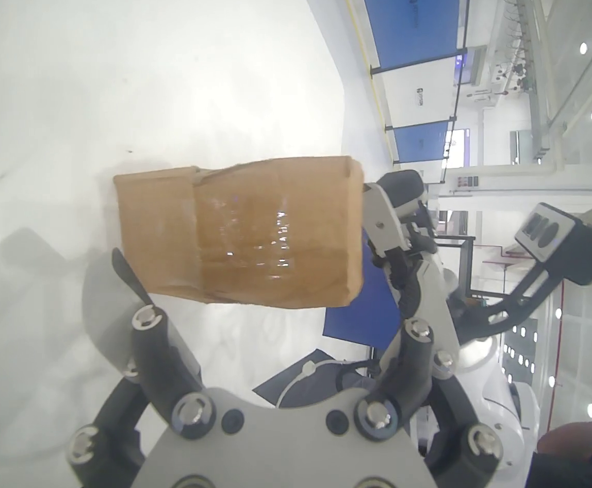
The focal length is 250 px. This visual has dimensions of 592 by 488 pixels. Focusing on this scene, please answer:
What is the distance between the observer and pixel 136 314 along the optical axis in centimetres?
8.1

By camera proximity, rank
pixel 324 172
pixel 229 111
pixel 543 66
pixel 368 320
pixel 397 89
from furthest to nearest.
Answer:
pixel 543 66 → pixel 397 89 → pixel 368 320 → pixel 229 111 → pixel 324 172

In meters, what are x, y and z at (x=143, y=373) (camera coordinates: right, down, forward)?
(-0.045, 0.038, 0.068)

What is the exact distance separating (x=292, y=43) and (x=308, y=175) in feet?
1.19

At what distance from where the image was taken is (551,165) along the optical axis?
4667 mm

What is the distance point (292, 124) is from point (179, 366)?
377 millimetres

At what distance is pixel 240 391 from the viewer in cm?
29.1

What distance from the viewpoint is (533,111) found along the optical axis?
4.88m

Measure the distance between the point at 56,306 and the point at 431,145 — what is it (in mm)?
5661

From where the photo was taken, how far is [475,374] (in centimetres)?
19.8

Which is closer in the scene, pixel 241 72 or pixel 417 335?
pixel 417 335

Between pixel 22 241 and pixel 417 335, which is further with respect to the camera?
pixel 22 241

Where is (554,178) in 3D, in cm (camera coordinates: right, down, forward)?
(499.9, -128.2, 459.7)

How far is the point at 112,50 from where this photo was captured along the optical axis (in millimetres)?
153

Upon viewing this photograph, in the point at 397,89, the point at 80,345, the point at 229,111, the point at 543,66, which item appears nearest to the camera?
the point at 80,345

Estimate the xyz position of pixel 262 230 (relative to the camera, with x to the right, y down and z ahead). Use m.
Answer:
(-0.016, -0.007, 0.118)

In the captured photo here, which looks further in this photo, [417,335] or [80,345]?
[80,345]

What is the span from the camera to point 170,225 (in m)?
0.14

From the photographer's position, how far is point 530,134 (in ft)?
16.78

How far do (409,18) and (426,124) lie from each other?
6.223 ft

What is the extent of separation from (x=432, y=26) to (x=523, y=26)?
10.438ft

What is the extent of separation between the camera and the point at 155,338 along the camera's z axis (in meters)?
0.07

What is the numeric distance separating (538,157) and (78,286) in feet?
23.92
